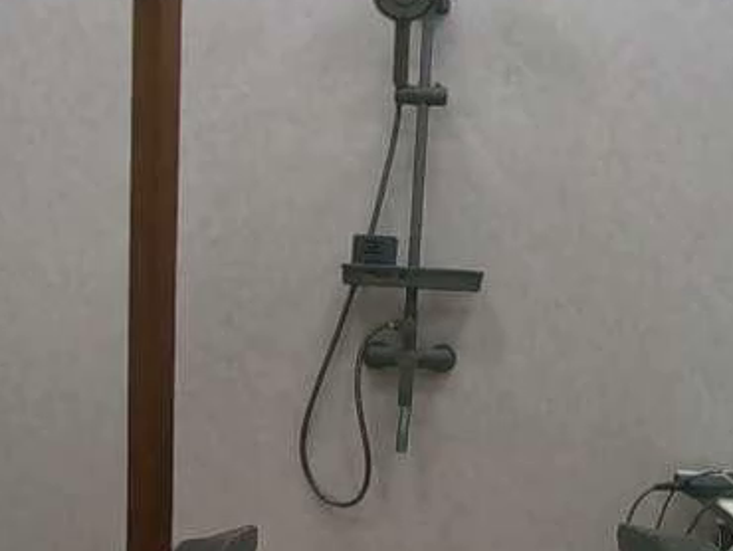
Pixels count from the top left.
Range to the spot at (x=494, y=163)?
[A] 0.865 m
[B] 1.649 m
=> [B]
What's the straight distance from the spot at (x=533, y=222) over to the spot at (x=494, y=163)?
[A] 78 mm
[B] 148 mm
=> [B]
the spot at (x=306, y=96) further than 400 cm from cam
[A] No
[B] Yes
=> [A]
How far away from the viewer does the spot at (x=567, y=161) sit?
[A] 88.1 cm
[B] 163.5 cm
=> [B]
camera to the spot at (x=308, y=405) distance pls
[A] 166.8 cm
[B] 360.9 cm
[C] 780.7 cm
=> [A]
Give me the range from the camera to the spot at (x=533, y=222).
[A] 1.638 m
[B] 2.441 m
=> [A]
